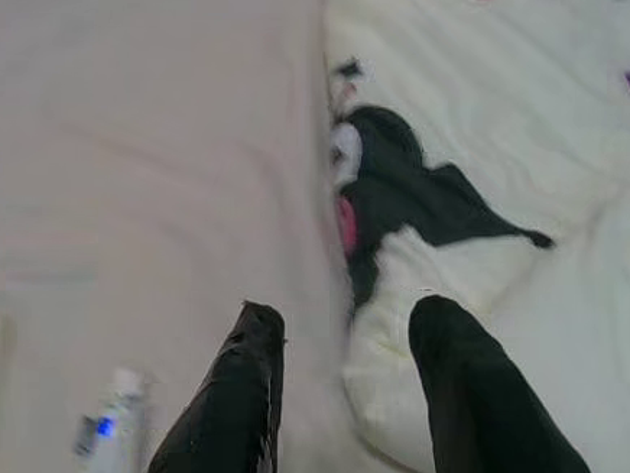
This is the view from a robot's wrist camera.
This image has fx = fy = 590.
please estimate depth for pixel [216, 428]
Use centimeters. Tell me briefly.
It's roughly 6.9 cm from the lens.
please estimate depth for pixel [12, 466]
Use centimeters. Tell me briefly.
Looks like 22.0 cm.
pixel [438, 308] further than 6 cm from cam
Yes
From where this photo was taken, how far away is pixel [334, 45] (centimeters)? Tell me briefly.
Approximately 32.3 cm.
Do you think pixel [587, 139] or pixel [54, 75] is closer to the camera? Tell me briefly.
The nearer one is pixel [587, 139].
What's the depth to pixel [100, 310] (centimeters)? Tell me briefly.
It's about 26.0 cm away.
